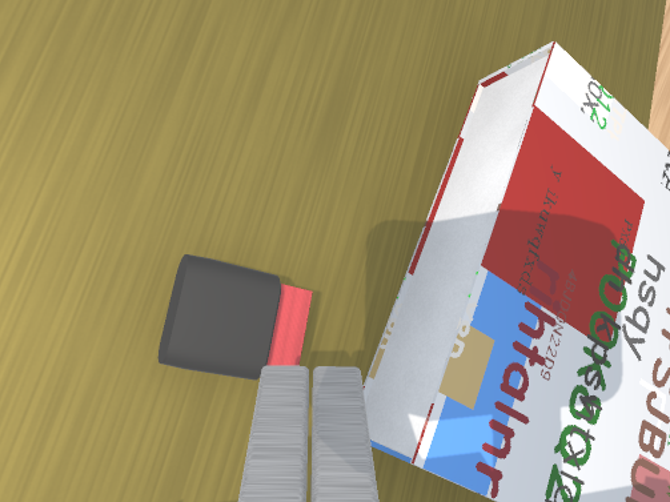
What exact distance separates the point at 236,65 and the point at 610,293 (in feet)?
0.419

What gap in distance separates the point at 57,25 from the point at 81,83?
0.56 inches

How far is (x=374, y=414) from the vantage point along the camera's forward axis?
14.5 cm

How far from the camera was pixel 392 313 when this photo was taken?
0.522ft

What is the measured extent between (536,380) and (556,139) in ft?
0.226

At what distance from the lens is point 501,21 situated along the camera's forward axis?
0.196 m

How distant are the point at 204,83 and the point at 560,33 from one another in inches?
5.87

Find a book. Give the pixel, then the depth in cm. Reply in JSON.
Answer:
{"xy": [572, 326], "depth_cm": 15.1}

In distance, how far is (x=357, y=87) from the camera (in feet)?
0.532

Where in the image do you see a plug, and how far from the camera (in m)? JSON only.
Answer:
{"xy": [232, 320], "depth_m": 0.124}

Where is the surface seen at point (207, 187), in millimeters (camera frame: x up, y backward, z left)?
(17, -136, 33)

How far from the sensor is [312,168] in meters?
0.152

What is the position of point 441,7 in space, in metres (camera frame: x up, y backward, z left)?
(0.084, -0.182, -0.036)

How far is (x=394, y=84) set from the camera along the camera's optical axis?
0.169 meters

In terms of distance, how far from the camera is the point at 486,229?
14.5cm

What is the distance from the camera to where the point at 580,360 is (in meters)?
0.151
